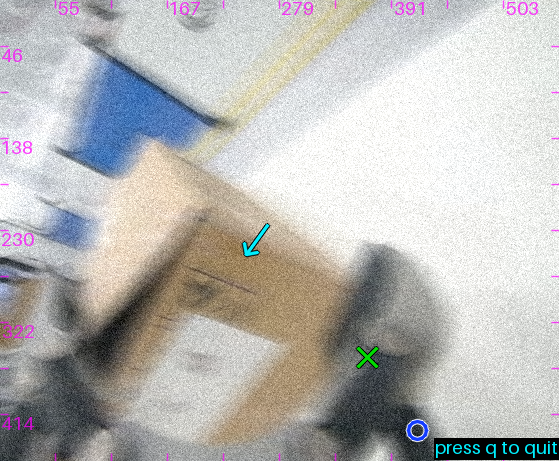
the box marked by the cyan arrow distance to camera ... 16.1 cm
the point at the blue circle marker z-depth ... 8.2 cm
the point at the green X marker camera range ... 7.7 cm
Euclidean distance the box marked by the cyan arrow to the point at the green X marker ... 9.4 cm
